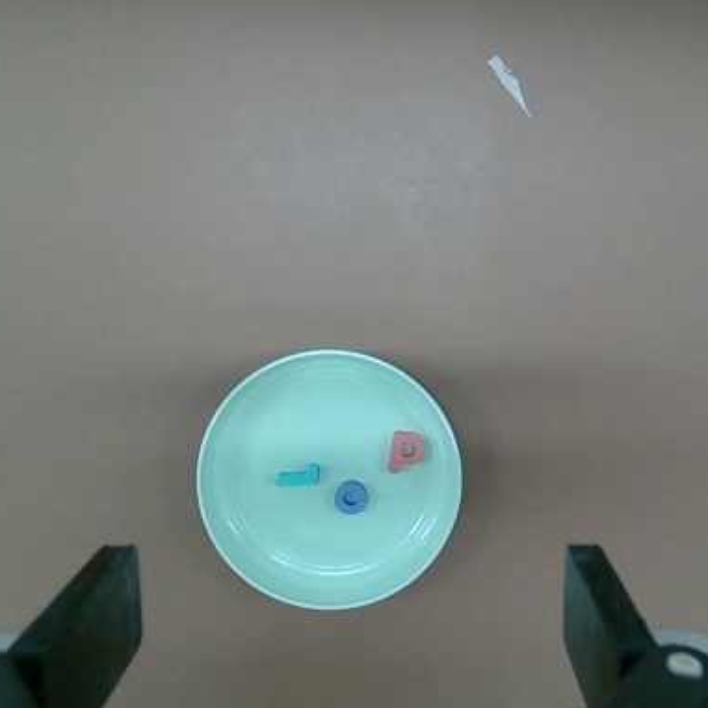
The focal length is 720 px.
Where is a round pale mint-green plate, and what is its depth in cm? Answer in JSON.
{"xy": [329, 409], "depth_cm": 55.7}
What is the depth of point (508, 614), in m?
0.571
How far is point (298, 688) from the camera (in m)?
0.571
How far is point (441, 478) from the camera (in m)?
0.550
